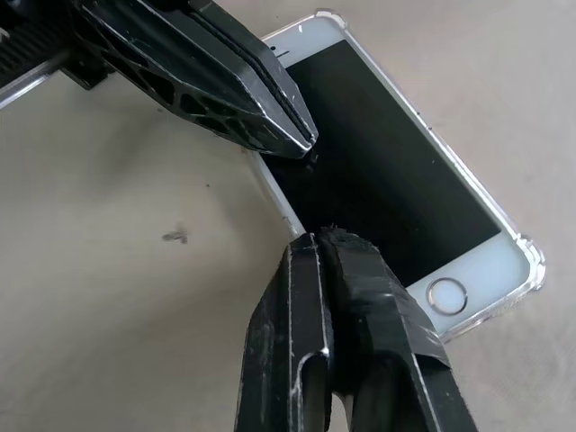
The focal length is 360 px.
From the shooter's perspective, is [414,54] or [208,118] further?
[414,54]

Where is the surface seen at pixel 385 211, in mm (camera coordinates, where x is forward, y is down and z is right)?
(102, -1, 29)

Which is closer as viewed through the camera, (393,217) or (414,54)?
(393,217)

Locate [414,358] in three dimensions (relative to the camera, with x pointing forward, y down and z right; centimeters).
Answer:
(5.7, 2.3, 2.1)

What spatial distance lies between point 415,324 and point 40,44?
116 mm

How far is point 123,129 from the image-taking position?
0.422 ft

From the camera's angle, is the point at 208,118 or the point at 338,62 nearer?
the point at 208,118

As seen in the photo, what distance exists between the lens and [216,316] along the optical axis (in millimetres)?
103

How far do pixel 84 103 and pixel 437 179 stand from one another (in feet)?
0.42

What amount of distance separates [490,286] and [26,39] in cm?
14.0

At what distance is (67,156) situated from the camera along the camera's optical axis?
12.9 cm

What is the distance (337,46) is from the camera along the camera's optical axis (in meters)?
0.13

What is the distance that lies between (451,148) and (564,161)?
3.5 centimetres

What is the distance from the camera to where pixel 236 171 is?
12.0 centimetres

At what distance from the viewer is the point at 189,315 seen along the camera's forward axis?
4.12 inches

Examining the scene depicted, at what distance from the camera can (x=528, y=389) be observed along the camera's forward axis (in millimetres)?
89

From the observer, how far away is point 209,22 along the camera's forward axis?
97 millimetres

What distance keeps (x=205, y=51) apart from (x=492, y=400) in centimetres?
11.5

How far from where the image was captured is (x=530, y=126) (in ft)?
0.37

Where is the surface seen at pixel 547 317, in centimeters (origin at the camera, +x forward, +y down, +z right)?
(9.4, 2.7, 7.0)

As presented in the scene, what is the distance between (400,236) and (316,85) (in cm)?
5.9
